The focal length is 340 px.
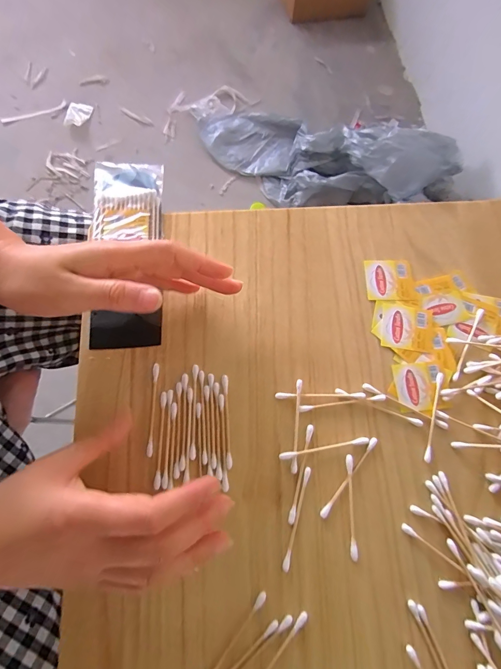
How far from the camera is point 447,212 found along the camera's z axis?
12.95 inches

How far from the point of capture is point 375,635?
23.8 cm

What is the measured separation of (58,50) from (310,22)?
2.606 ft

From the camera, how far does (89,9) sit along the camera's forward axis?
1102 millimetres

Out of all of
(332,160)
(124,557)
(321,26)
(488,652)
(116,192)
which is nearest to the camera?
(124,557)

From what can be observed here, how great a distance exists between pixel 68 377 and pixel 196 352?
0.71 metres

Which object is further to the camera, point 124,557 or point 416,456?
point 416,456

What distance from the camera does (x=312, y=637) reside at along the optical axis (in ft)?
0.78

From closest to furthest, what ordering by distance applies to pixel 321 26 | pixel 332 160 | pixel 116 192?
pixel 116 192, pixel 332 160, pixel 321 26

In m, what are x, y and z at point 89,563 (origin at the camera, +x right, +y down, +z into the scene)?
(-0.091, 0.130, 0.196)

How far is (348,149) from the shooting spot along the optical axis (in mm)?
838

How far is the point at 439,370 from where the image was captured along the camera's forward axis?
0.935ft

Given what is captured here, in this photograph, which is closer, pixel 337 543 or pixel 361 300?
pixel 337 543

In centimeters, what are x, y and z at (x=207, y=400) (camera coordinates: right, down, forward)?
(-3.5, 5.2, 27.4)

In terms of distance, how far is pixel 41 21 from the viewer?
1.08 meters

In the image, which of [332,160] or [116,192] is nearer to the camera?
[116,192]

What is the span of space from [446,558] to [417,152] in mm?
788

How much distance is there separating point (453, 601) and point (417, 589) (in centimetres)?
2.6

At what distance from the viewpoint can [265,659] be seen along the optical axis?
233mm

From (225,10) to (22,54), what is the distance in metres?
0.66

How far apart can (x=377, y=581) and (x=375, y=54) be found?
4.333 feet

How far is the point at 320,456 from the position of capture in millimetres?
266

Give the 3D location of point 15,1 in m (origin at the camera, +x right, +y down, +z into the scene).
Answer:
(-0.767, -1.087, 1.102)
